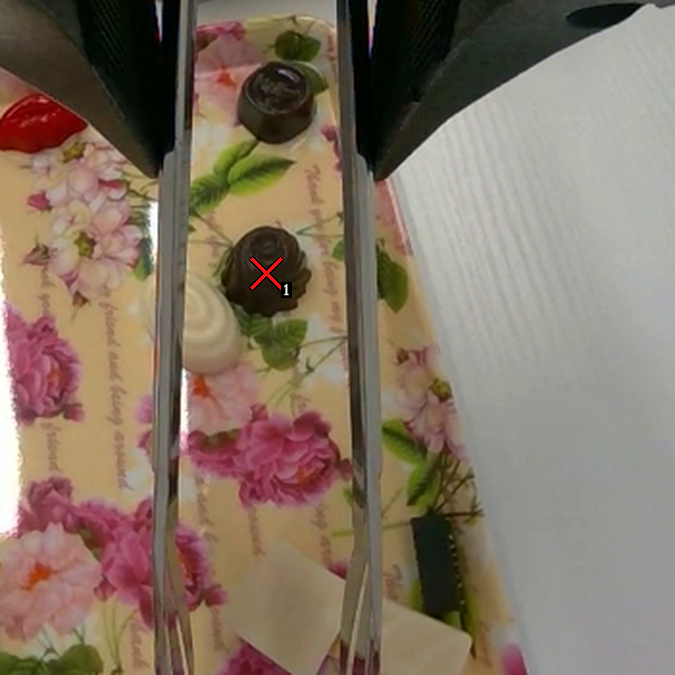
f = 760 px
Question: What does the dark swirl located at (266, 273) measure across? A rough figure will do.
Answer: 28 mm.

